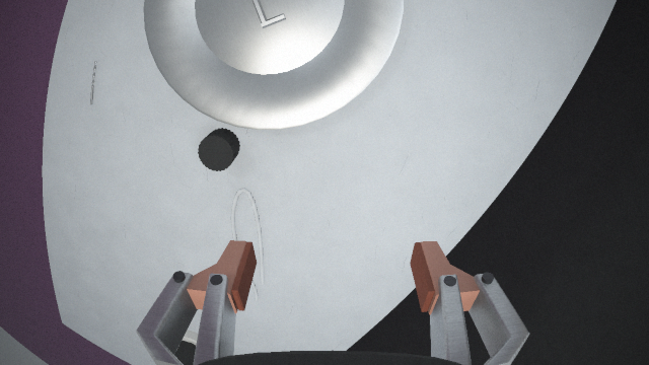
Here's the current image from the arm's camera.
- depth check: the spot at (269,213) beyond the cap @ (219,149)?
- yes
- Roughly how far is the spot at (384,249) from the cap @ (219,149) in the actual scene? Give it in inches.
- Estimated: 9.6 in.
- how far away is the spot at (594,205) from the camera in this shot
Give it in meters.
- Looks like 0.348 m.
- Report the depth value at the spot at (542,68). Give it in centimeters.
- Roughly 27.8 cm from the viewpoint.
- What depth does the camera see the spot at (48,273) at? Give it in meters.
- Maybe 1.409 m.
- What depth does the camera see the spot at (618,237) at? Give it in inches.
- Approximately 11.3 in.
